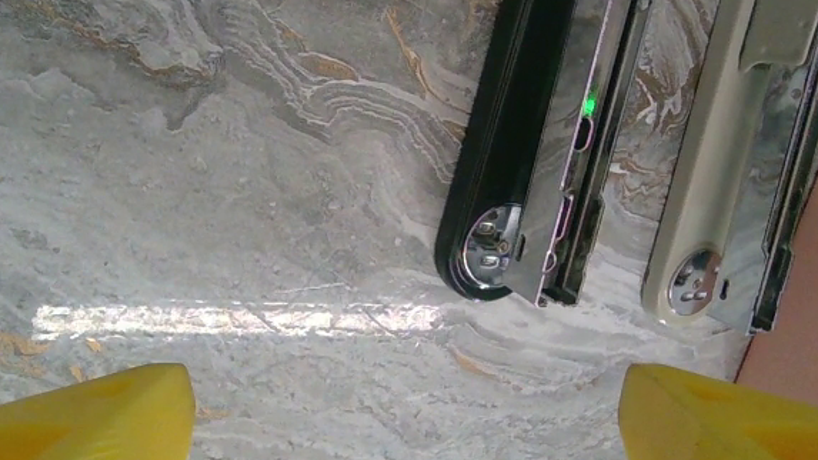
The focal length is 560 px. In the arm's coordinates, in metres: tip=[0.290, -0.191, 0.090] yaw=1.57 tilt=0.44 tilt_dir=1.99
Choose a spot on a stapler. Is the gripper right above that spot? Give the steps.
Stapler: at (520, 223)
Going straight down, the gripper lands at: (298, 241)
Gap right in the image ≈ 0.059 m
Gap up in the image ≈ 0.004 m
Image right, in the arm's axes = (cos(yaw), sin(yaw)) = (cos(1.57), sin(1.57)) = (0.001, 1.000)
Image up, in the arm's axes = (-sin(yaw), cos(yaw)) = (-1.000, 0.001)
Move = gap right × image right + gap up × image up = 0.059 × (0.001, 1.000) + 0.004 × (-1.000, 0.001) = (-0.004, 0.059) m
Goal = tip + move = (0.290, -0.191) + (-0.004, 0.059) = (0.286, -0.132) m
Length of the move = √((-0.004)² + 0.059²) = 0.059 m
Lined up (within 0.02 m)? 0.059 ≥ 0.02, so no
